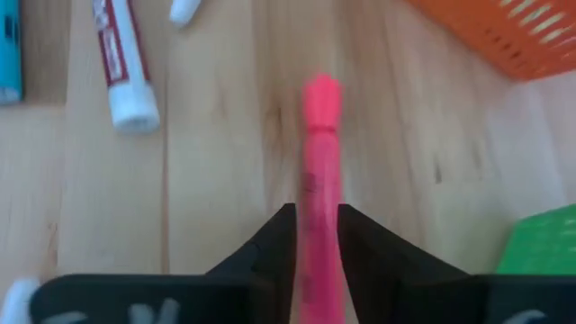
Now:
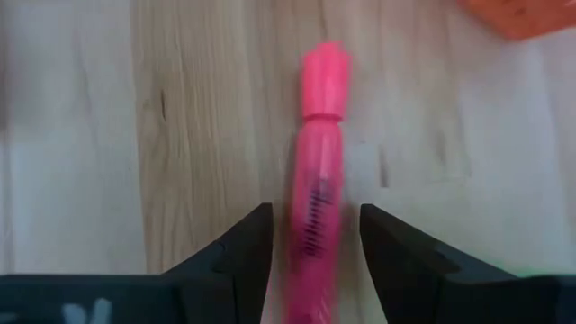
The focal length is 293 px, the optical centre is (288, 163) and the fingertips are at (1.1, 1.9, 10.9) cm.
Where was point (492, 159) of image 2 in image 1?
[512, 165]
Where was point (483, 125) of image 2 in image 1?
[504, 140]
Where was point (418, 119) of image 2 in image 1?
[459, 134]
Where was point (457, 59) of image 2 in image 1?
[481, 93]
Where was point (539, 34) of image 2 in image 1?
[538, 77]
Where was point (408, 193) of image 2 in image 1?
[455, 187]
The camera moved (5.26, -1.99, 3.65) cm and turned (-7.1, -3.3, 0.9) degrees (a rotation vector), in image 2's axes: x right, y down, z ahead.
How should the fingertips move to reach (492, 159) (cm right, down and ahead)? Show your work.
Match in image 1: (512, 165)
Lens distortion: small
Without the rotation = (512, 165) rotated by (7.1, 3.3, -0.9) degrees = (542, 124)
Parallax in x = 542 − 492 = 50 px
Pixels from centre = 542 − 288 = 254 px
Depth = (focal length × move right − pixels from centre × move ahead) / parallax = (293 × 5.26 − 254 × 3.65) / 50 = (1541.18 − 927.1) / 50 = 614.08 / 50 = 12.3 cm
Right of the camera = (x − centre x) × depth / focal length = (492 − 288) × 12.3 / 293 = 8.6 cm
Down from the camera = (y − centre y) × depth / focal length = (159 − 163) × 12.3 / 293 = -0.2 cm
From the fingertips = (right, down, depth) − fingertips = (8.6, -0.2, 12.3) − (1.1, 1.9, 10.9) = (7.5, -2.1, 1.4) cm
Between the fingers? no
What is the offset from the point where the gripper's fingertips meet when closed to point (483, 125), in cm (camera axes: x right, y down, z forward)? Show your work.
Match in image 1: (504, 140)
Lens distortion: small
Without the rotation = (504, 140) rotated by (7.1, 3.3, -0.9) degrees = (535, 97)
Parallax in x = 535 − 483 = 52 px
Pixels from centre = 535 − 288 = 247 px
Depth = (focal length × move right − pixels from centre × move ahead) / parallax = (293 × 5.26 − 247 × 3.65) / 52 = (1541.18 − 901.55) / 52 = 639.63 / 52 = 12.3 cm
Right of the camera = (x − centre x) × depth / focal length = (483 − 288) × 12.3 / 293 = 8.2 cm
Down from the camera = (y − centre y) × depth / focal length = (125 − 163) × 12.3 / 293 = -1.6 cm
From the fingertips = (right, down, depth) − fingertips = (8.2, -1.6, 12.3) − (1.1, 1.9, 10.9) = (7.1, -3.5, 1.4) cm
Between the fingers? no
